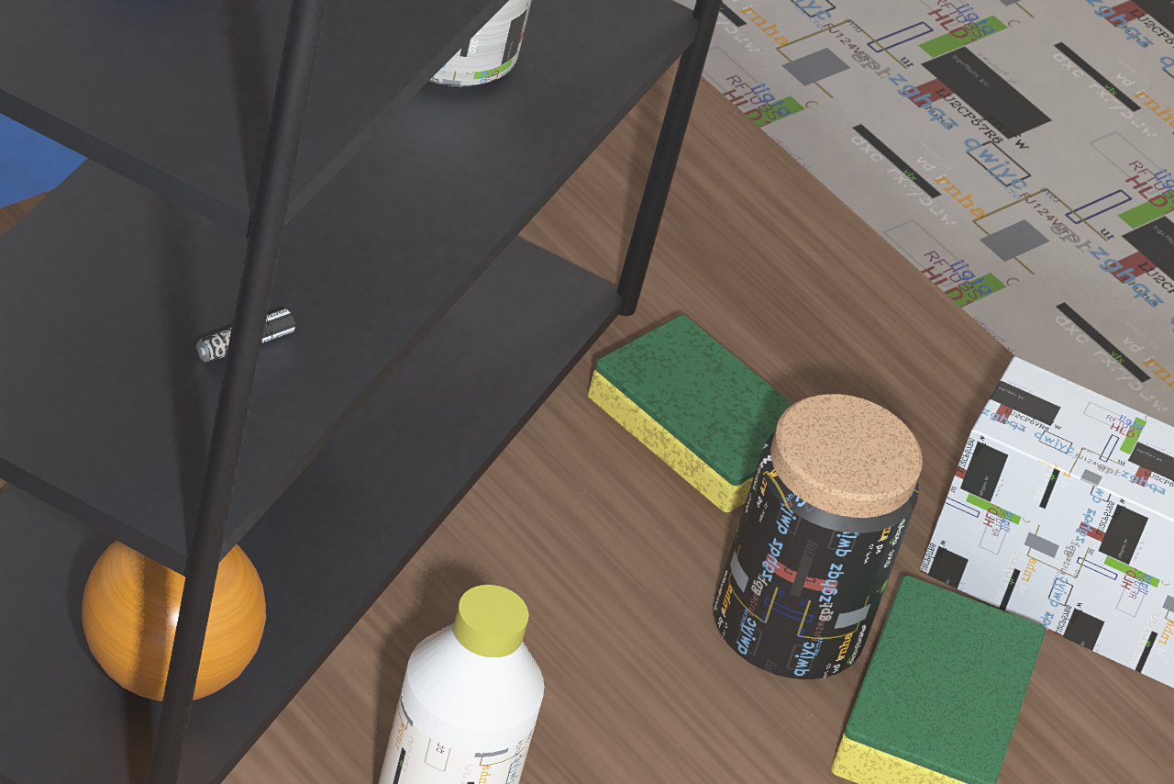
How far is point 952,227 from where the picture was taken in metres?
3.424

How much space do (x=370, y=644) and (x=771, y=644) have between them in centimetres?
18.9

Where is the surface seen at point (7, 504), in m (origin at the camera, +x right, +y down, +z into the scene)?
(-0.270, 0.052, 1.800)

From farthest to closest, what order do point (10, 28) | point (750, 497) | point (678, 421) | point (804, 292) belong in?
1. point (804, 292)
2. point (678, 421)
3. point (750, 497)
4. point (10, 28)

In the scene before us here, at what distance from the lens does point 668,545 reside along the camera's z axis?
1884 millimetres

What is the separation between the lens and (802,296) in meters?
2.040

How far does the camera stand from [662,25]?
1.862m

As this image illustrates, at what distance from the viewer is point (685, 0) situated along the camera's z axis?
11.772 feet

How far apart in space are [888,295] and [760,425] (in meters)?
0.166

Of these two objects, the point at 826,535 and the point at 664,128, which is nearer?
the point at 826,535

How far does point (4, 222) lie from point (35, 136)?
112.7 centimetres

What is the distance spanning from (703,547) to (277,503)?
0.694 ft

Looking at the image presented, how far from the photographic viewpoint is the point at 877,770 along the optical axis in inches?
70.21

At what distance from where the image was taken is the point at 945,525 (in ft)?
6.170

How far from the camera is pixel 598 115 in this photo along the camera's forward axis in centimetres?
180.2

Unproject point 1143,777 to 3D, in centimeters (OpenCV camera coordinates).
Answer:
(26.4, 18.3, 183.4)

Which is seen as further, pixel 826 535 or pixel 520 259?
pixel 520 259

